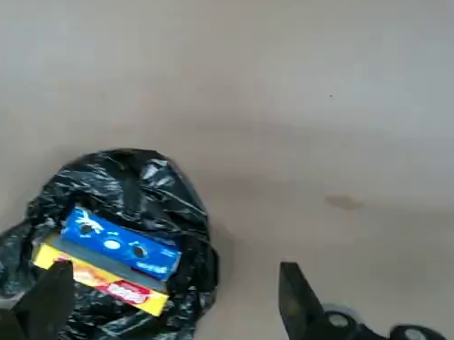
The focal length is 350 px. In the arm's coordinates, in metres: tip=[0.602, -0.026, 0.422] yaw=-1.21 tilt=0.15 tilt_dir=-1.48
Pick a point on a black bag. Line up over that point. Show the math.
Black bag: at (136, 185)
Spot straight below the gripper: (159, 143)
Error right in the picture ≈ -0.034 m
Error up in the picture ≈ -0.046 m
Picture right, in the arm's axes = (cos(yaw), sin(yaw)) = (cos(-1.21), sin(-1.21)) = (0.353, -0.936)
Picture up, in the arm's axes = (-sin(yaw), cos(yaw)) = (0.936, 0.353)
Move = error right * picture right + error up * picture up = -0.034 * (0.353, -0.936) + (-0.046) * (0.936, 0.353) = (-0.055, 0.016) m
Target = tip + move = (0.602, -0.026) + (-0.055, 0.016) = (0.547, -0.010) m
Length of the move = sqrt((-0.055)^2 + 0.016^2) = 0.057 m
Already lined up (within 0.02 m)? 0.057 >= 0.02, so no
